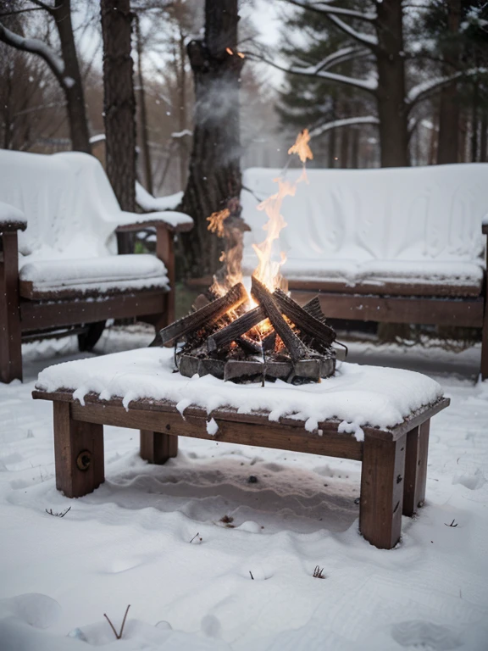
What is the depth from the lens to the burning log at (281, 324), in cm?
196.4
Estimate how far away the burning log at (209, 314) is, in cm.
213.1
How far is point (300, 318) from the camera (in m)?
2.100
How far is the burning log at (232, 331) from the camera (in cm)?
195.3
